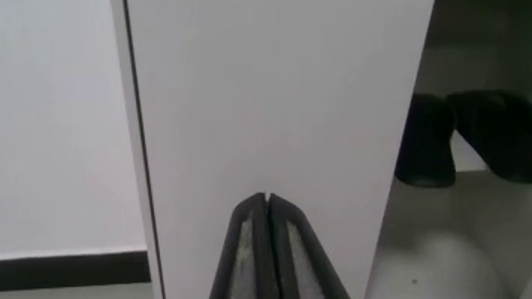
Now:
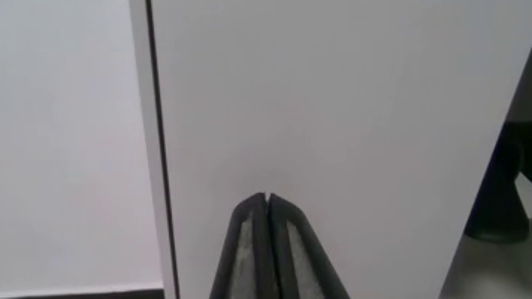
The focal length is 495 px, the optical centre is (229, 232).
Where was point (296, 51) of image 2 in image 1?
[239, 16]
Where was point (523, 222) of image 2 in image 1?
[451, 172]
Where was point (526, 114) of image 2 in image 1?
[464, 85]
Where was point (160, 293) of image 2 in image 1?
[148, 254]
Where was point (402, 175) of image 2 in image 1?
[335, 121]
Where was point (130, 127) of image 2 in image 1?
[119, 99]
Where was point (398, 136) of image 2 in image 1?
[328, 88]
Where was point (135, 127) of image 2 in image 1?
[122, 99]
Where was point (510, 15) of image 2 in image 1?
out of view
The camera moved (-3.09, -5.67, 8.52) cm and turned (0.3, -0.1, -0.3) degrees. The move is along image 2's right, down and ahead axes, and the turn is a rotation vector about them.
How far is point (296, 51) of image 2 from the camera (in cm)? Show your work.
In image 1: (239, 16)
Lens distortion: small
Corrected for the turn = (239, 16) rotated by (-0.3, 0.1, 0.3) degrees = (241, 19)
Shift in x = 241 - 296 = -55 px
Pixels from centre = 241 - 229 = 12 px
Depth = (focal length * move right - pixels from centre * move ahead) / shift = (495 * (-3.09) - 12 * 8.52) / (-55) = (-1529.55 - 102.24) / (-55) = -1631.79 / (-55) = 29.7 cm
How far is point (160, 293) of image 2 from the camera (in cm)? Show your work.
In image 1: (148, 254)
Lens distortion: small
Corrected for the turn = (148, 254) rotated by (-0.3, 0.1, 0.3) degrees = (149, 256)
Shift in y = 256 - 293 = -37 px
Pixels from centre = 256 - 232 = 24 px
Depth = (focal length * move down - pixels from centre * move ahead) / shift = (495 * (-5.67) - 24 * 8.52) / (-37) = (-2806.65 - 204.48) / (-37) = -3011.13 / (-37) = 81.4 cm
